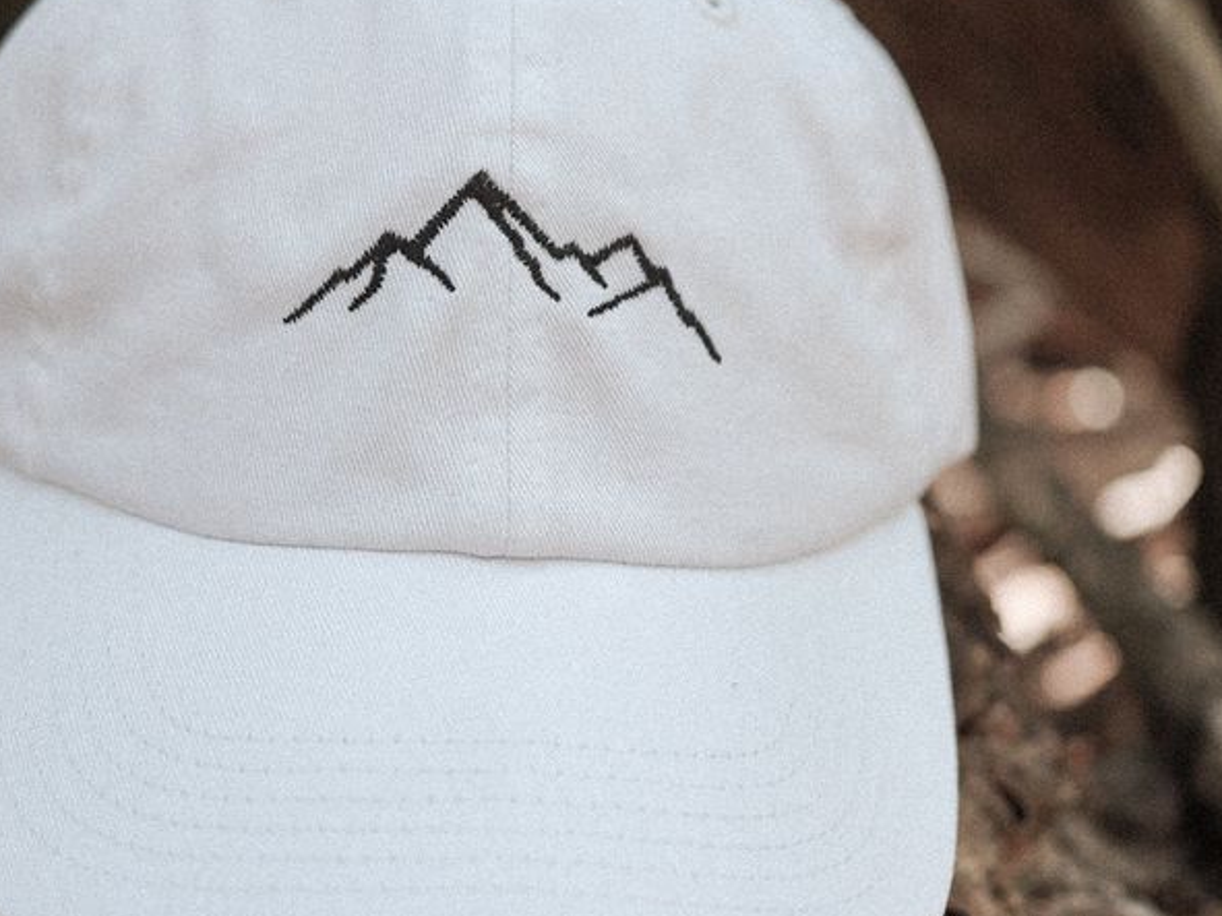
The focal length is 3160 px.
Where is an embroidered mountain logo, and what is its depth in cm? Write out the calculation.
Location: (524, 245)
Opposite edges: (333, 271), (675, 284)
Span in pixels = sqrt((675 - 333)**2 + (284 - 271)**2) = 342 px
Physical span ~ 5.8 cm
Distance from the camera = focal length * physical span / span in pixels = 3160 * 5.8 / 342 = 53.6 cm
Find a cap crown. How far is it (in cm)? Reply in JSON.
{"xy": [449, 234], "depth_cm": 53.2}
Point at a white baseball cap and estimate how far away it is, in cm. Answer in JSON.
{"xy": [449, 460], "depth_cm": 52.7}
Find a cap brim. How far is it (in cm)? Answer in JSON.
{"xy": [439, 755], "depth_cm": 50.4}
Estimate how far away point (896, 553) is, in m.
0.579
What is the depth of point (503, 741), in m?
0.506
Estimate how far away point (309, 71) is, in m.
0.543
